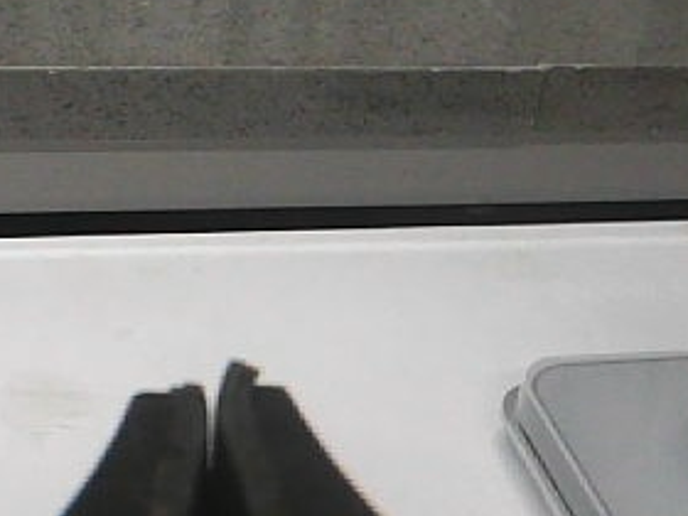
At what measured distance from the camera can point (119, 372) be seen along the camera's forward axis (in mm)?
521

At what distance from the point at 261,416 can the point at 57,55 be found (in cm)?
47.9

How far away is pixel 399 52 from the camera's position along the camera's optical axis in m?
0.606

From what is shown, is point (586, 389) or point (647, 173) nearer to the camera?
point (586, 389)

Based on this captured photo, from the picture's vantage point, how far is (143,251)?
0.600m

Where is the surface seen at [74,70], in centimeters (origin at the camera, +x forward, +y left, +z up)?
(55.3, 12.6, 8.8)

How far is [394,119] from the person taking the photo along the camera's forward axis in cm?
60.6

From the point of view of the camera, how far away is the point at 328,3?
65.4cm

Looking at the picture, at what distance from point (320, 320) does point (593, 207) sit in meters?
0.193

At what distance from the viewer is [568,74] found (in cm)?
61.6

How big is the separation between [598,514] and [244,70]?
0.262m

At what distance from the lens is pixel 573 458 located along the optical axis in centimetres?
45.7

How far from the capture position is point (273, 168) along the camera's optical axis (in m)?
0.614

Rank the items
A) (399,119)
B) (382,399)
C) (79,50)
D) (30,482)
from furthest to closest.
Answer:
1. (399,119)
2. (79,50)
3. (382,399)
4. (30,482)

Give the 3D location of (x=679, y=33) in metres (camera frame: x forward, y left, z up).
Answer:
(0.667, -0.178, 0.121)

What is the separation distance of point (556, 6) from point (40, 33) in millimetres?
289

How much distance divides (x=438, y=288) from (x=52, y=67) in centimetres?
21.7

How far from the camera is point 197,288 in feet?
1.904

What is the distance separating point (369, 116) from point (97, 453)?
0.223 meters

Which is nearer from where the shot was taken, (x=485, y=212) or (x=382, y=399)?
(x=382, y=399)

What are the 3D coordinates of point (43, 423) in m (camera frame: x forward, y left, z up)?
(0.487, 0.123, -0.068)

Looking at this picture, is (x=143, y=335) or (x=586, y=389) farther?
(x=143, y=335)

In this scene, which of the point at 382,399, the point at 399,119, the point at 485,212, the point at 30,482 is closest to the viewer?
the point at 30,482
